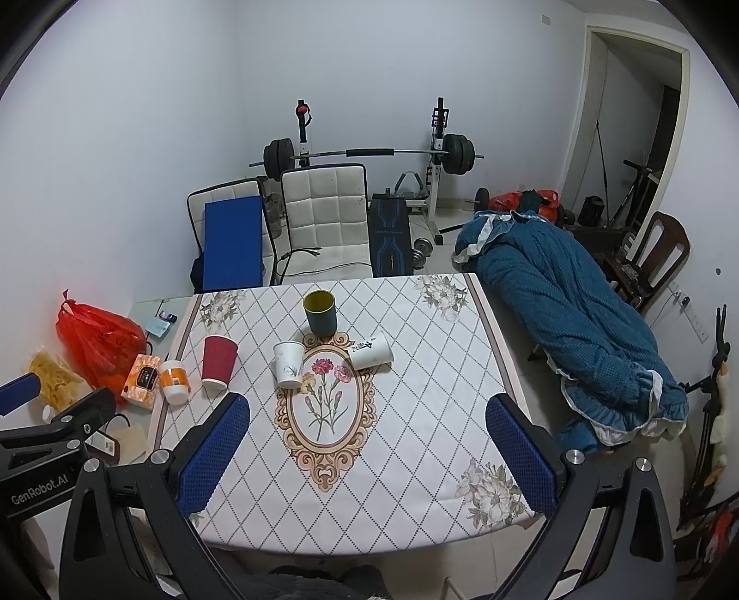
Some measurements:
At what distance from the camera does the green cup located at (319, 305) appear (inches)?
Roughly 26.9 inches from the viewpoint.
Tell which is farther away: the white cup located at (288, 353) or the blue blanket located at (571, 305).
The blue blanket, by depth.
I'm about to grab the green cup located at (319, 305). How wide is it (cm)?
Best guess: 6.7 centimetres.
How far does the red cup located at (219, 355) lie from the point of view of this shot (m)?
It's 0.608 metres away.
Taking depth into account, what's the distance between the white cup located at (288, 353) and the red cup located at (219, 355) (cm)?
I'd say 17.6 centimetres.
